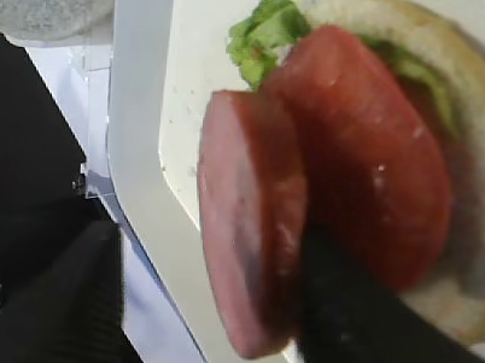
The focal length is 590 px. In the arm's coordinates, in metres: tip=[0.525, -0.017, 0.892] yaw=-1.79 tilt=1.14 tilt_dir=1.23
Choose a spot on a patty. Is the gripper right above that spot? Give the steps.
Patty: at (253, 234)
Going straight down, the gripper lands at: (233, 262)
Error right in the image ≈ 0.010 m
Error up in the image ≈ 0.011 m
Image right, in the arm's axes = (cos(yaw), sin(yaw)) = (cos(-1.79), sin(-1.79)) = (-0.217, -0.976)
Image up, in the arm's axes = (-sin(yaw), cos(yaw)) = (0.976, -0.217)
Move = error right · image right + error up · image up = 0.010 · (-0.217, -0.976) + 0.011 · (0.976, -0.217) = (0.009, -0.012) m
Target = tip + move = (0.525, -0.017) + (0.009, -0.012) = (0.534, -0.029) m
Length of the move = √(0.009² + (-0.012)²) = 0.015 m
Lined up (within 0.02 m)? 0.015 < 0.02, so yes
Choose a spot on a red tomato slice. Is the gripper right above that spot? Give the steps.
Red tomato slice: at (363, 162)
Going straight down, the gripper lands at: (233, 262)
Error right in the image ≈ 0.004 m
Error up in the image ≈ 0.019 m
Image right, in the arm's axes = (cos(yaw), sin(yaw)) = (cos(-1.79), sin(-1.79)) = (-0.217, -0.976)
Image up, in the arm's axes = (-sin(yaw), cos(yaw)) = (0.976, -0.217)
Move = error right · image right + error up · image up = 0.004 · (-0.217, -0.976) + 0.019 · (0.976, -0.217) = (0.018, -0.008) m
Target = tip + move = (0.525, -0.017) + (0.018, -0.008) = (0.543, -0.025) m
Length of the move = √(0.018² + (-0.008)²) = 0.01970 m
Lined up (within 0.02 m)? 0.01970 < 0.02, so yes
